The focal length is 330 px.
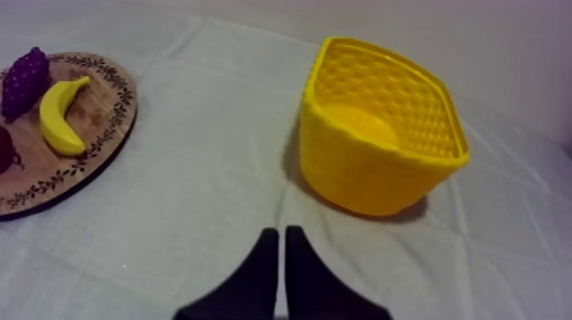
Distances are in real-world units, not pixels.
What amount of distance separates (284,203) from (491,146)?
16.75 inches

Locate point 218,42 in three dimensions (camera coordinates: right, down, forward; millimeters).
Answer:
(-133, -203, 536)

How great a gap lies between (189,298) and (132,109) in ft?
0.781

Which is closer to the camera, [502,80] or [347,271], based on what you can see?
[347,271]

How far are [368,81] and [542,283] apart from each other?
1.260ft

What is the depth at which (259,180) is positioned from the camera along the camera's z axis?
0.350 meters

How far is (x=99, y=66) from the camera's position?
408 millimetres

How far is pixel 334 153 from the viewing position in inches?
11.46

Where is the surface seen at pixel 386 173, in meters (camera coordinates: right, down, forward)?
(0.080, 0.011, 0.285)

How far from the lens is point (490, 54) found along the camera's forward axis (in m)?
0.573

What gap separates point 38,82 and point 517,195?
73.3 cm

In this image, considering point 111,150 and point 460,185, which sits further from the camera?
point 460,185

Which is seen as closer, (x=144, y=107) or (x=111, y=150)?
(x=111, y=150)

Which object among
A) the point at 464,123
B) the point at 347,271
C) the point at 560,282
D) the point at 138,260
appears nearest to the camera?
the point at 138,260

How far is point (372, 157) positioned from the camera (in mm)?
275

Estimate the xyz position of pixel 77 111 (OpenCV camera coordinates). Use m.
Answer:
(-0.276, -0.062, 0.349)

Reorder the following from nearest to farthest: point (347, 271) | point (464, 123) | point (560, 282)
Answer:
point (347, 271) → point (560, 282) → point (464, 123)

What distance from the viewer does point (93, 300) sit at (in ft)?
0.706

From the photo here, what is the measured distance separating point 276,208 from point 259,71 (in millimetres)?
252

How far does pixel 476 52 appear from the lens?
0.576 metres

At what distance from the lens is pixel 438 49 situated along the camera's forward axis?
1.933ft

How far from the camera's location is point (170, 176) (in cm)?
32.5

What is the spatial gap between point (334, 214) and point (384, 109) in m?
0.205
